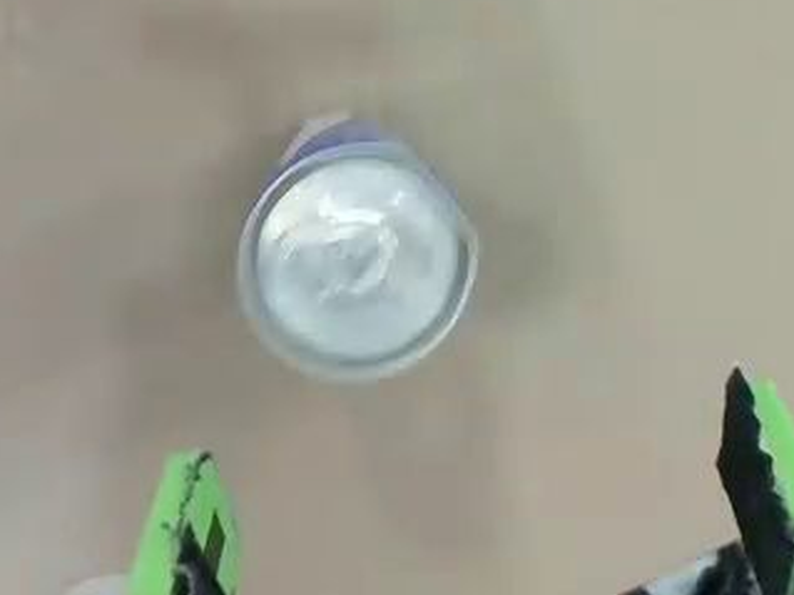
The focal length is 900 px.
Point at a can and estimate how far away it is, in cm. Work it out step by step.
Position in the image: (359, 247)
Edge pixels: (296, 366), (416, 157)
Span in pixels = sqrt((416 - 296)^2 + (366 - 157)^2) = 241 px
Actual span ≈ 5.6 cm
Depth = focal length * actual span / span in pixels = 900 * 5.6 / 241 = 20.9 cm
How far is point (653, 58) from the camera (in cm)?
34.0
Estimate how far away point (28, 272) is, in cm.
31.5
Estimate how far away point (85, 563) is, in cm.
33.4
